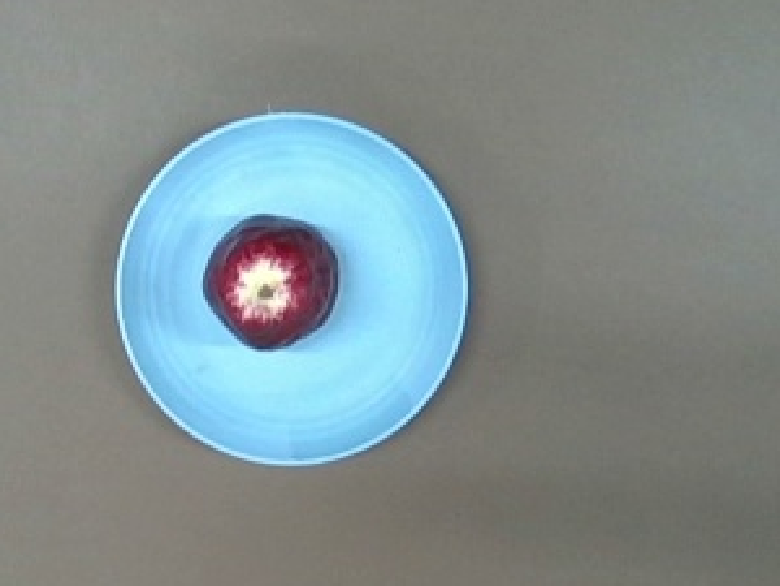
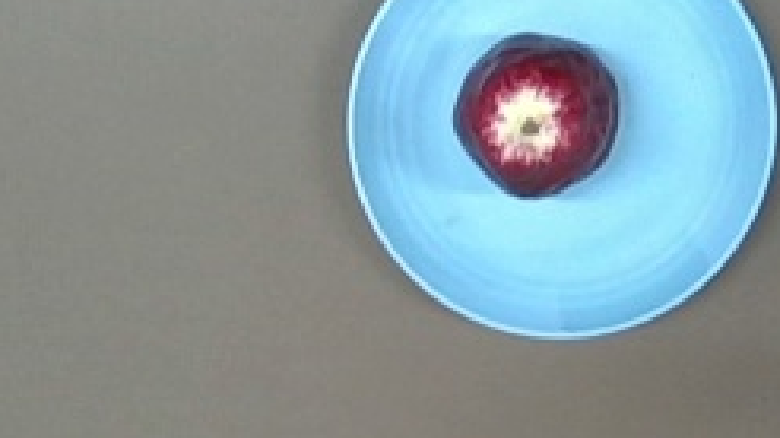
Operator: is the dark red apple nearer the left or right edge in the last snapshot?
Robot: right
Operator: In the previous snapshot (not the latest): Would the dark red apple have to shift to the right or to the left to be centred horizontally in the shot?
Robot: right
